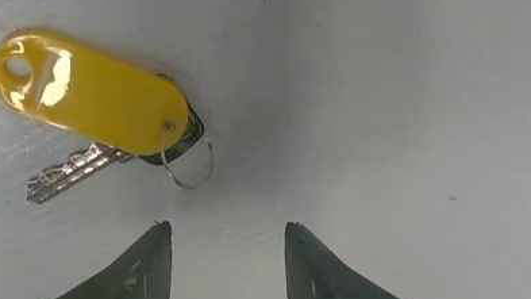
### How far must you still advance to be level with the bare silver key at 54,180? [meters] Roughly is fine.
0.01 meters

### What side-to-side motion aligns the claw with the yellow tag at 57,80? [meters] Roughly is fine.
Left by 0.04 meters

### Is the bare silver key at 54,180 on the gripper's right or left side?
Left

